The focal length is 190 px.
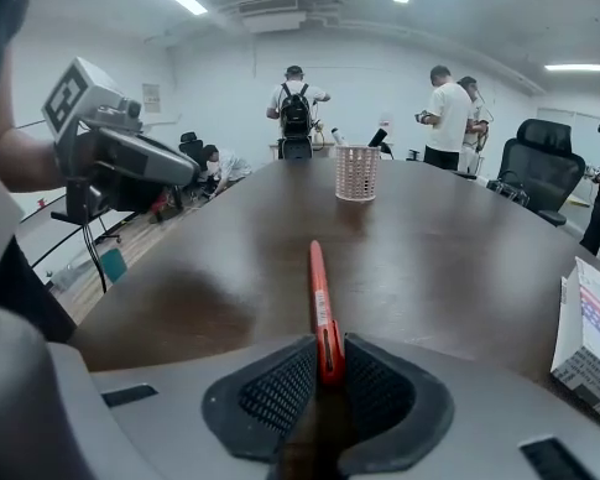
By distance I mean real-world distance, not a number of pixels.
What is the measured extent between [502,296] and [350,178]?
28.6 centimetres

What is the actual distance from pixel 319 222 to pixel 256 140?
3.89 metres

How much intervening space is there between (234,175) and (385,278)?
320.3cm

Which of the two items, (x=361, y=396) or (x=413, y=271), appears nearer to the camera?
(x=361, y=396)

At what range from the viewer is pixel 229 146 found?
361.9 centimetres

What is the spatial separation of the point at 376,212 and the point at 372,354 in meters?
0.26

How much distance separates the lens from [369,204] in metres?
0.32

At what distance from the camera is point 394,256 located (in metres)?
0.18

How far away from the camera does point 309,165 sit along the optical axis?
72.9 centimetres

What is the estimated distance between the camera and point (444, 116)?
3.969 feet

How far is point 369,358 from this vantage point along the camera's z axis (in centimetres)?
7.6

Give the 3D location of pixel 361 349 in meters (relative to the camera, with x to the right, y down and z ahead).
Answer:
(0.030, 0.056, 0.083)

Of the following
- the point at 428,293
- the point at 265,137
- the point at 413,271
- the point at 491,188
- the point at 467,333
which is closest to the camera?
the point at 467,333

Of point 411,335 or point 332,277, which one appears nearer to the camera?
point 411,335

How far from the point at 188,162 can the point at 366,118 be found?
3.86 meters

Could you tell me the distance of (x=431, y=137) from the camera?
1.41 m

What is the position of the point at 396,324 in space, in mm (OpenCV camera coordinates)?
(69, 63, 117)

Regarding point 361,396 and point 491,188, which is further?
point 491,188

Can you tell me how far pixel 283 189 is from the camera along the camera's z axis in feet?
1.41

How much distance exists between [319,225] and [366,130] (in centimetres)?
375.5

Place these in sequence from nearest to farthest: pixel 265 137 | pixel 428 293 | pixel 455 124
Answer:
pixel 428 293
pixel 455 124
pixel 265 137

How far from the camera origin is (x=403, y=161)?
83.4cm

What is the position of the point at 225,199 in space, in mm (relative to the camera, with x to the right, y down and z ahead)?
(-164, -87, 404)
